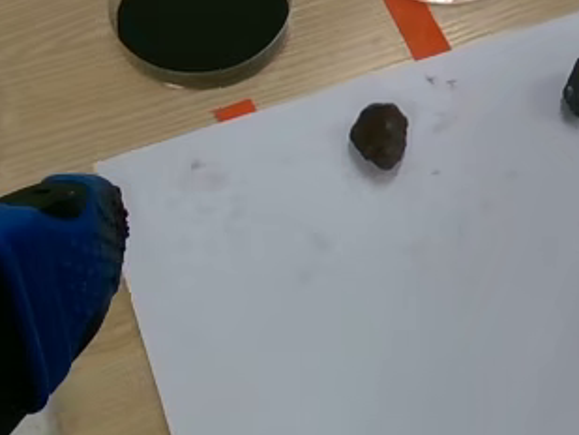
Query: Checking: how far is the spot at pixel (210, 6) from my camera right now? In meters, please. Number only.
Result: 0.371
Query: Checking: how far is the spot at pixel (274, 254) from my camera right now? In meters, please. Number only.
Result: 0.318
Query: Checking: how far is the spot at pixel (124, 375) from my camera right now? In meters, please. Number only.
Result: 0.298
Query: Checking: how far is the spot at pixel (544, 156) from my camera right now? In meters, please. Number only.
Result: 0.334
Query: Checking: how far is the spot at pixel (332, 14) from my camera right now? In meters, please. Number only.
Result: 0.371
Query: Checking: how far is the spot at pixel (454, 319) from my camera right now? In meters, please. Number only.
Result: 0.303
